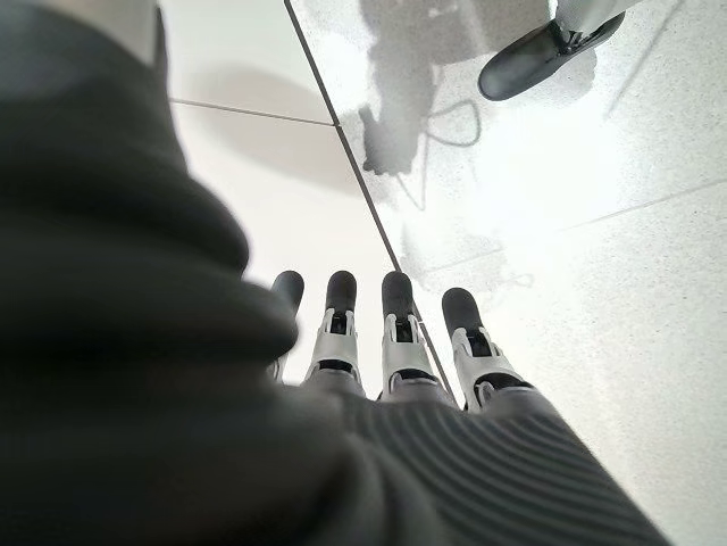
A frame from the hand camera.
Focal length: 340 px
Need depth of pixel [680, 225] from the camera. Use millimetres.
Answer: I'd estimate 491 mm.
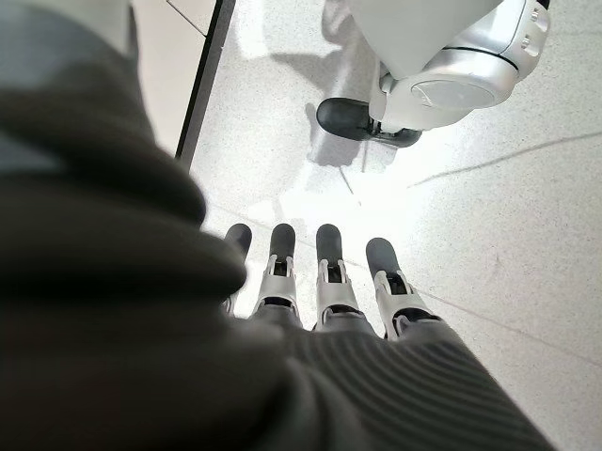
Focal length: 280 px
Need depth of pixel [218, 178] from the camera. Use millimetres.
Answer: I'd estimate 600 mm.
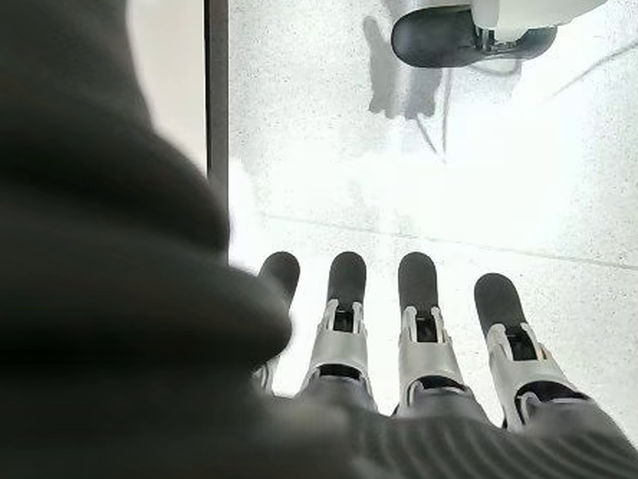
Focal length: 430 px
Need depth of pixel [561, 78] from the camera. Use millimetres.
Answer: I'd estimate 518 mm.
